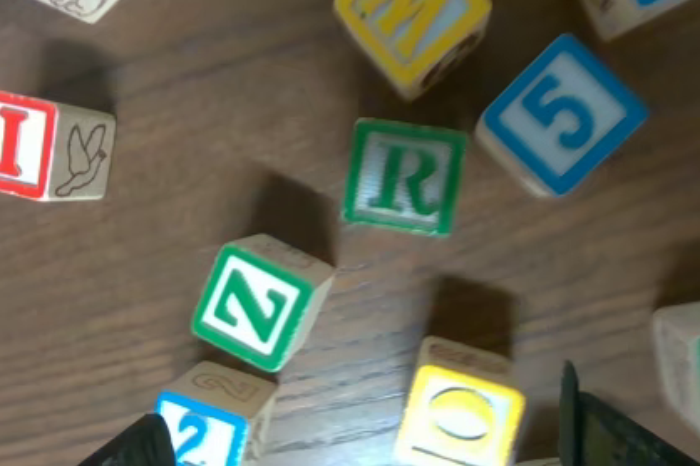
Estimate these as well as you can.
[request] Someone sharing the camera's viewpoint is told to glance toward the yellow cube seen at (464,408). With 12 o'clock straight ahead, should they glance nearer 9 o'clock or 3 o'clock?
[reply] 3 o'clock
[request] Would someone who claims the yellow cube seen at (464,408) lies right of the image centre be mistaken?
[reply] no
